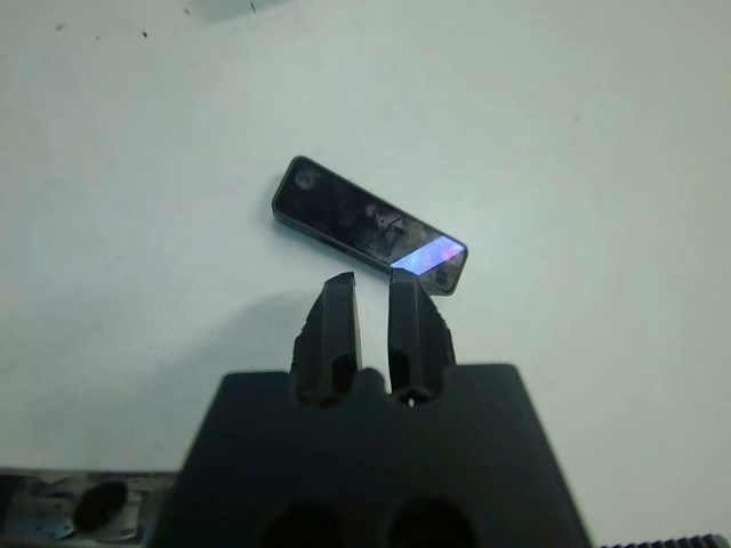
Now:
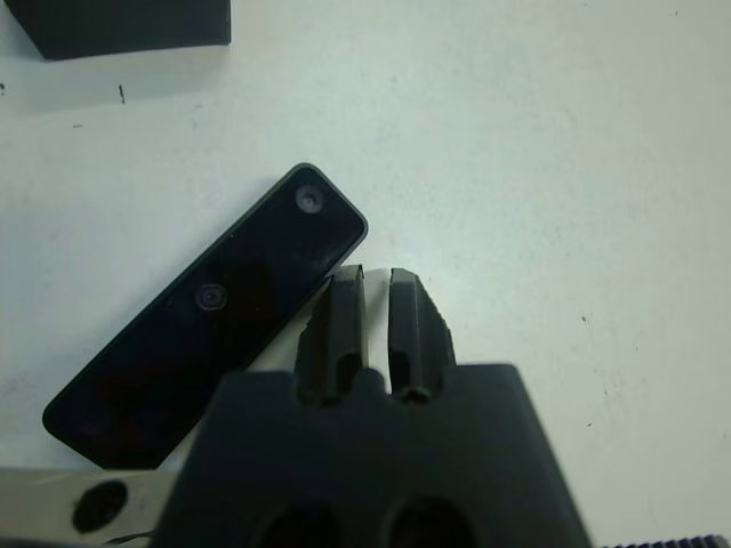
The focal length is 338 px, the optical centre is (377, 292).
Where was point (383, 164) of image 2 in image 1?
[406, 28]
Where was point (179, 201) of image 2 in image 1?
[301, 66]
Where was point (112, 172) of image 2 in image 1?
[264, 54]
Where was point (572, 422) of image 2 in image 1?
[572, 188]
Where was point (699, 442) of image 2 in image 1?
[678, 205]
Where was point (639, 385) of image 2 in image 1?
[616, 162]
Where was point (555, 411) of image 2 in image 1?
[558, 181]
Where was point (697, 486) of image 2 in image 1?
[687, 240]
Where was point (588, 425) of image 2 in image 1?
[585, 190]
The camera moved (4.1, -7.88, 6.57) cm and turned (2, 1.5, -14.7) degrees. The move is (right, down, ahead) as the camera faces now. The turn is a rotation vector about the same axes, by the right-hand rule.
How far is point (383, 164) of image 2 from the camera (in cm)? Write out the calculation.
In image 1: (406, 28)
Lens distortion: small
Corrected for the turn = (406, 28) rotated by (-2, -1.5, 14.7) degrees = (459, 62)
Parallax in y = 62 − 164 = -102 px
Pixels from centre = 62 − 292 = -230 px
Depth = (focal length × move down − pixels from centre × move ahead) / parallax = (338 × (-7.88) − (-230) × 6.57) / (-102) = (-2663.44 − (-1511.1)) / (-102) = -1152.34 / (-102) = 11.3 cm
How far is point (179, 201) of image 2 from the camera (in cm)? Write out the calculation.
In image 1: (301, 66)
Lens distortion: small
Corrected for the turn = (301, 66) rotated by (-2, -1.5, 14.7) degrees = (351, 69)
Parallax in x = 351 − 179 = 172 px
Pixels from centre = 351 − 377 = -26 px
Depth = (focal length × move right − pixels from centre × move ahead) / parallax = (338 × 4.1 − (-26) × 6.57) / 172 = (1385.8 − (-170.82)) / 172 = 1556.62 / 172 = 9.1 cm
